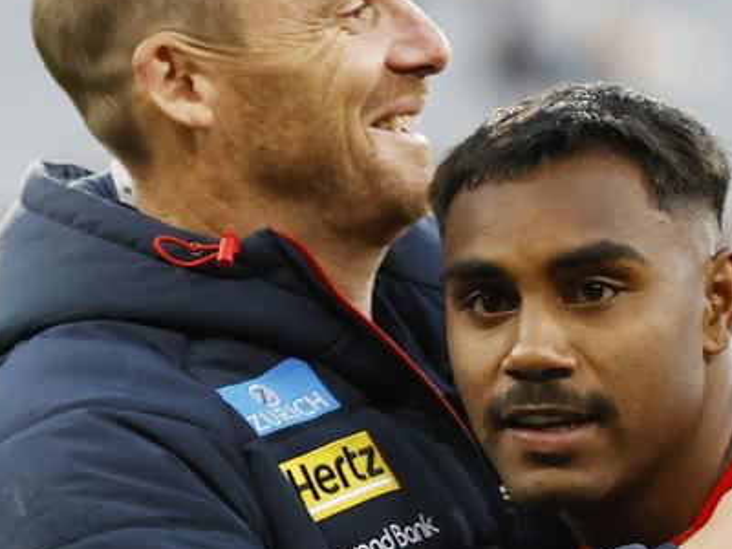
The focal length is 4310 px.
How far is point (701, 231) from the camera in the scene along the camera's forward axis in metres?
5.86

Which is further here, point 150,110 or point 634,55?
point 634,55

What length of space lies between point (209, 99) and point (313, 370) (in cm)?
57

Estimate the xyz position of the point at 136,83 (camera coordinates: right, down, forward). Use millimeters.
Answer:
(-377, -314, 7078)

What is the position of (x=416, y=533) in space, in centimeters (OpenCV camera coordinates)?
(8, 39, 648)

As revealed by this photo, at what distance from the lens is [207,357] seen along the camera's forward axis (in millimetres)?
6498

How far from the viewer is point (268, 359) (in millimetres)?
6642

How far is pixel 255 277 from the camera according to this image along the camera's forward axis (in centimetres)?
670

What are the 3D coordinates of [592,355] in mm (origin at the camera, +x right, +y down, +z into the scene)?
(299, 108, 5693)

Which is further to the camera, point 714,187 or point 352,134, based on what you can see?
point 352,134

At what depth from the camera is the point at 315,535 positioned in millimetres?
6216

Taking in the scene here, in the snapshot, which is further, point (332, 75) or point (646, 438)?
point (332, 75)

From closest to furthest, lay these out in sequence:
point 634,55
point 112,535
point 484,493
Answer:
1. point 112,535
2. point 484,493
3. point 634,55

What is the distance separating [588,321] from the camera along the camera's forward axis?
570 cm

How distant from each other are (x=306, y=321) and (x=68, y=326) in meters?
0.48

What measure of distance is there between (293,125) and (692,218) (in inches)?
54.5

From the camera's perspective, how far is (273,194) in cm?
716

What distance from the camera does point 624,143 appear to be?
579 cm

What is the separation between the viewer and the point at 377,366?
681 centimetres

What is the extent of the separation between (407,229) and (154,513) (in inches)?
73.3

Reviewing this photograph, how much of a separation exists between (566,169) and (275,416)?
0.85 m

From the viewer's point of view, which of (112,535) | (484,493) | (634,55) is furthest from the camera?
(634,55)

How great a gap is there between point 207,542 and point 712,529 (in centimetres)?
69
